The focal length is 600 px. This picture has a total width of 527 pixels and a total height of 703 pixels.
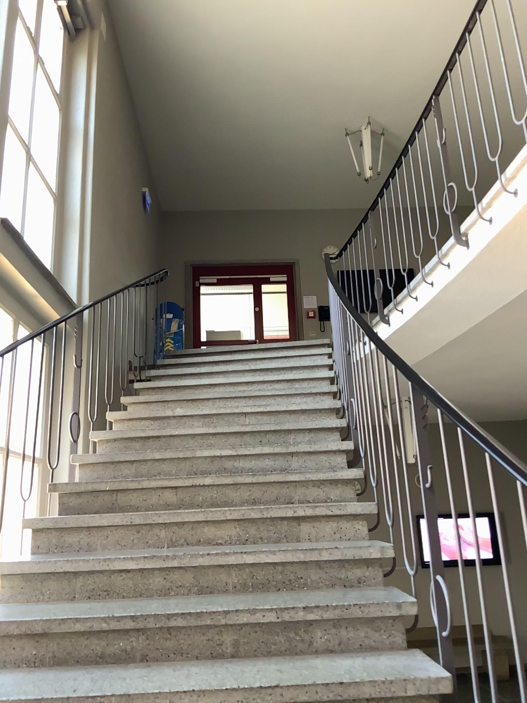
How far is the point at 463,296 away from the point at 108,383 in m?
2.49

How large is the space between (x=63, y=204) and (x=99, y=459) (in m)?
2.19

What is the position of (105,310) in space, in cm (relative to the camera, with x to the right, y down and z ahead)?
(-113, -29, 426)

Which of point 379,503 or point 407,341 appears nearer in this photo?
point 379,503

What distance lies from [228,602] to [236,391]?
2368 millimetres

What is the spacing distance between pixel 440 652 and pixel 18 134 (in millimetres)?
3314

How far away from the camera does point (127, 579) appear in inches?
92.4

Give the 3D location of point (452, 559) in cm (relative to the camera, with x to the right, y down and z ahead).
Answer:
(59, 65, 187)

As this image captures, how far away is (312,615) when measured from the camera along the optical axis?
2.03 metres

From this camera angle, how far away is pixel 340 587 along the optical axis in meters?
2.29

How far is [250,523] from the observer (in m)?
2.70

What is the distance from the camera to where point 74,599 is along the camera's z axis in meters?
2.33

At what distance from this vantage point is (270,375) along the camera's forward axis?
473 centimetres

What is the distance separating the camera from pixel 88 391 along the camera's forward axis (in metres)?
3.73

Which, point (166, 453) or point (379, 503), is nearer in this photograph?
point (379, 503)

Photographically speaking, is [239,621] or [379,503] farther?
[379,503]

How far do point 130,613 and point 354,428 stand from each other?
5.80 ft

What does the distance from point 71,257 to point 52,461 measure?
208 centimetres

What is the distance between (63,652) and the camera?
200 centimetres

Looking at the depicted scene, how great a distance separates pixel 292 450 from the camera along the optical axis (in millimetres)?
3535

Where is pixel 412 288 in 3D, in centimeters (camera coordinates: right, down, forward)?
(106, -45, 421)

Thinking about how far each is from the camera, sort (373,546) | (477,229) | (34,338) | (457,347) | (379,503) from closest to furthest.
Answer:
(373,546)
(379,503)
(34,338)
(477,229)
(457,347)

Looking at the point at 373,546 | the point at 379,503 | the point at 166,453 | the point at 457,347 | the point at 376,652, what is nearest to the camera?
the point at 376,652
